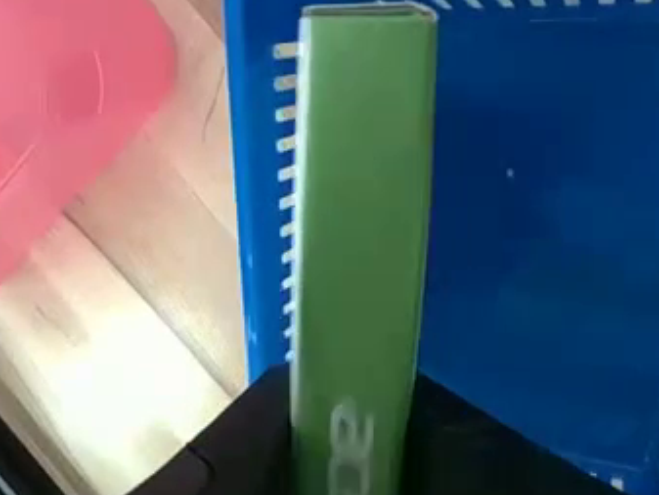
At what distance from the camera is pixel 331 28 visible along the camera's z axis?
0.071 m

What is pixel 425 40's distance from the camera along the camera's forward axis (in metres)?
0.072

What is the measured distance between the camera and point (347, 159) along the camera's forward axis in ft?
0.243

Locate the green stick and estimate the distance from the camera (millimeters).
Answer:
[362, 261], 77 millimeters

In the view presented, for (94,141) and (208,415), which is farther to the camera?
(208,415)

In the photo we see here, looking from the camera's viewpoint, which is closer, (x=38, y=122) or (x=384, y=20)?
(x=384, y=20)

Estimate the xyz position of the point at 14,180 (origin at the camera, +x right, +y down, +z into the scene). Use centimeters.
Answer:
(-8.1, -1.7, 15.9)

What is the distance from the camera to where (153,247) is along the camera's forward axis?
232mm

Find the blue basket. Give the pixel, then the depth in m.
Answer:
[573,298], 0.180 m

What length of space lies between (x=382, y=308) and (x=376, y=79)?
0.088 ft

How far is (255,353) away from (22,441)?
21.0cm

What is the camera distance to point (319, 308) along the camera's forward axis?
7.8cm

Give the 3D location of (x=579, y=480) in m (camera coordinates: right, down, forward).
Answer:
(0.026, 0.025, 0.068)

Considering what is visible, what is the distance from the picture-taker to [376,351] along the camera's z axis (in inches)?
3.11

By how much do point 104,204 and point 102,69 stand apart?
0.274ft

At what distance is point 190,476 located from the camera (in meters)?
0.065

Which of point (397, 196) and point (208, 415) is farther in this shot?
point (208, 415)

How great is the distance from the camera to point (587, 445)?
192mm

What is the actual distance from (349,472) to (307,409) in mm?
10
